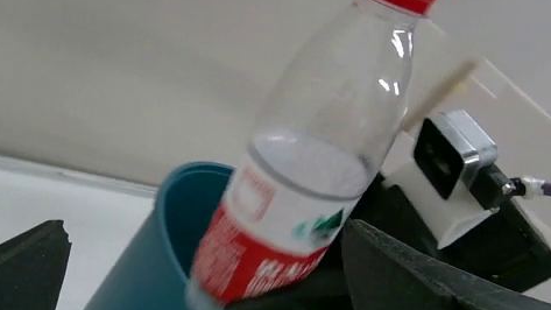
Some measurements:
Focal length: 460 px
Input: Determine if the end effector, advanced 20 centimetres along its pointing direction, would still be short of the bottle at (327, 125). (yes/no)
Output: no
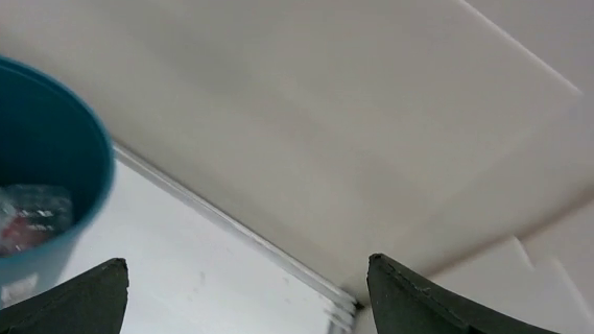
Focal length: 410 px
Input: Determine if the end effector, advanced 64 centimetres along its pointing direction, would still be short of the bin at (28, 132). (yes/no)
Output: no
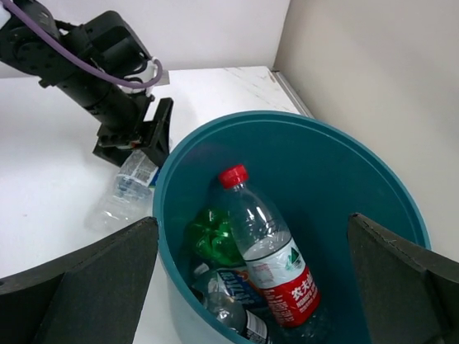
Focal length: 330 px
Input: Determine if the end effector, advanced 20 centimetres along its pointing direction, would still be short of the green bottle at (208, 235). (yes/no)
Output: no
